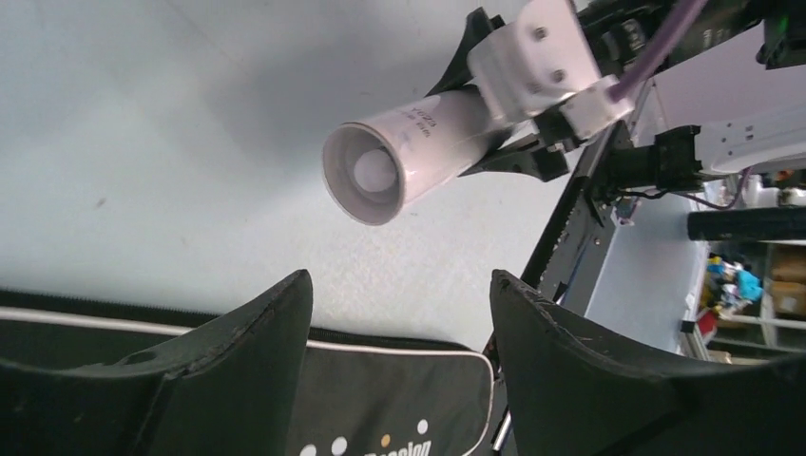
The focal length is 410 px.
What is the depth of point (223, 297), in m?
0.26
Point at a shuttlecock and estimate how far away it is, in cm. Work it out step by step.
Position in the image: (374, 171)
Endpoints: (362, 154), (386, 189)
Size in the image = √((386 − 362)² + (189 − 154)²) = 42 px
Actual size ≈ 2.6 cm
Depth = focal length × actual size / size in the image = 410 × 2.6 / 42 = 25.4 cm
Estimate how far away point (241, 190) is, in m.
0.27
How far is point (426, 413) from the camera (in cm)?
34.0
